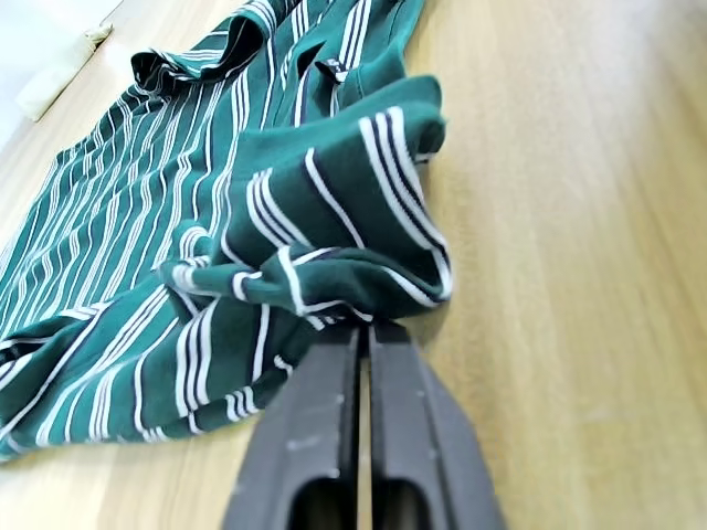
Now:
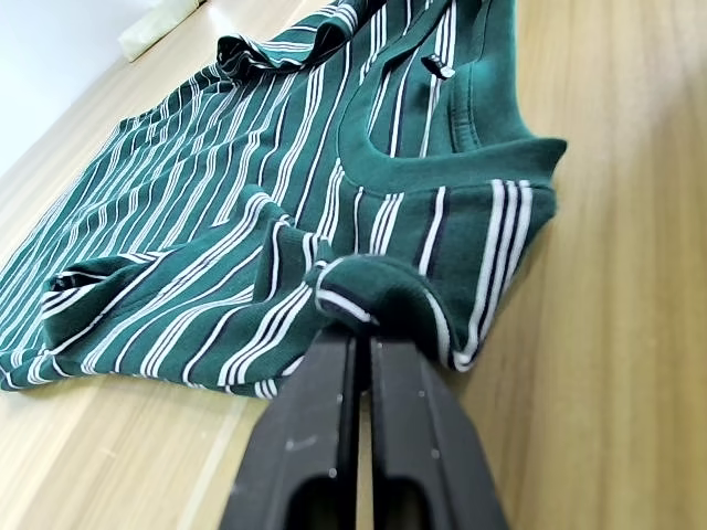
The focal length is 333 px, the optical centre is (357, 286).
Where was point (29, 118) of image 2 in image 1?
out of view
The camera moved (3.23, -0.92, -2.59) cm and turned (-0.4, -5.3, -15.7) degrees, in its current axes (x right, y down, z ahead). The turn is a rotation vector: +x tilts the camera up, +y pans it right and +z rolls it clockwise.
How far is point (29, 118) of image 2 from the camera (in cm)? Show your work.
In image 1: out of view, so can't triangulate
Depth by eye ≈ 60.6 cm
